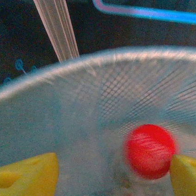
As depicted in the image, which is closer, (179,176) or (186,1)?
(179,176)

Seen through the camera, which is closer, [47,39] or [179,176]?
[179,176]

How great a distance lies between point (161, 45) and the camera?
0.36 metres

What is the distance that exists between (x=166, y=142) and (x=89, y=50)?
1.212 ft

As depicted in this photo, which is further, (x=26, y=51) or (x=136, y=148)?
(x=26, y=51)

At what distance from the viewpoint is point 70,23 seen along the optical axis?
37.1cm

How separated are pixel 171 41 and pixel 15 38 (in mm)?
277

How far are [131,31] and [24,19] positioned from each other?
0.19 metres

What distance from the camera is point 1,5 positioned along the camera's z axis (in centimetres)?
24.5

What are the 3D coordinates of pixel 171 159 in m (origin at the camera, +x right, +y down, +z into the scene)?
(0.038, 0.032, 0.090)

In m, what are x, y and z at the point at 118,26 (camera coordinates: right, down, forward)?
(0.040, -0.140, 0.353)

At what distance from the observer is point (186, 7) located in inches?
11.08

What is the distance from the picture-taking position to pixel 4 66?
0.27 metres

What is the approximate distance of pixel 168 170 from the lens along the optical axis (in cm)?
9.7

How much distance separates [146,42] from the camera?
366mm

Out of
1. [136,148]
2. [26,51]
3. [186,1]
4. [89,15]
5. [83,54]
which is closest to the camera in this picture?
[136,148]

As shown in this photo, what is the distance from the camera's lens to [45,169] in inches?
3.13

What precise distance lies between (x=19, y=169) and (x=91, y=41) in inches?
14.44

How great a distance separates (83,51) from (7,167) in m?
0.40

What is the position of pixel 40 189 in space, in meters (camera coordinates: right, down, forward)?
(-0.023, 0.037, 0.075)

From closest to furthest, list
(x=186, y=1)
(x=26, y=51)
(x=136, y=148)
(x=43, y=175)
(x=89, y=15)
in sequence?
1. (x=43, y=175)
2. (x=136, y=148)
3. (x=186, y=1)
4. (x=26, y=51)
5. (x=89, y=15)

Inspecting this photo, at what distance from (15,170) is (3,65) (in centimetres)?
23.4

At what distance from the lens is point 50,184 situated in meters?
0.09
